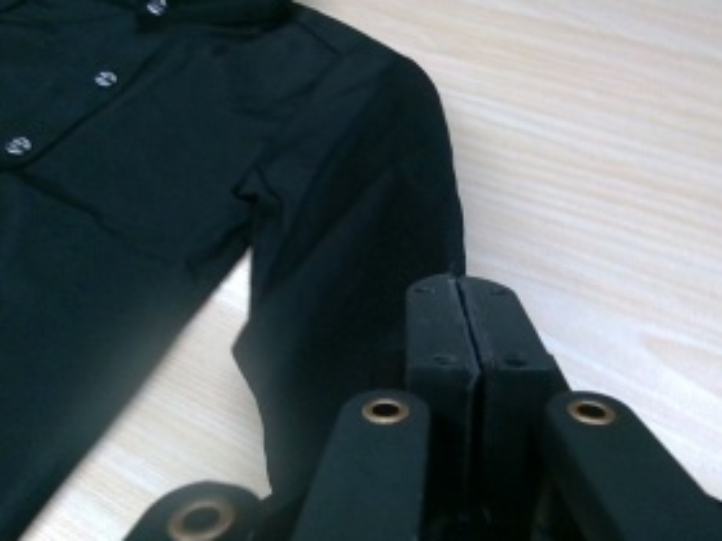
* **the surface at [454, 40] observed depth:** 375 millimeters
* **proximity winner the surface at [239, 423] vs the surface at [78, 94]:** the surface at [239, 423]
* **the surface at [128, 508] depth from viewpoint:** 208 millimeters
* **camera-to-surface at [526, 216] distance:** 274 millimeters
